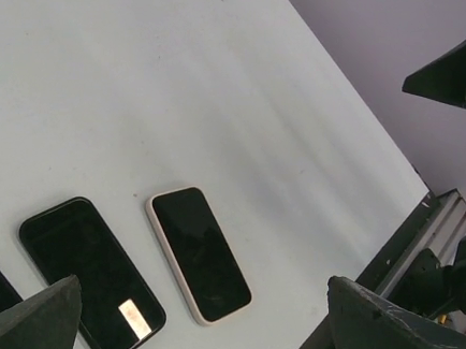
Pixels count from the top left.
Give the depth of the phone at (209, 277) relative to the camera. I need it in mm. about 445 mm
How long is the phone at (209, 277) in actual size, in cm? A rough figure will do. about 15 cm
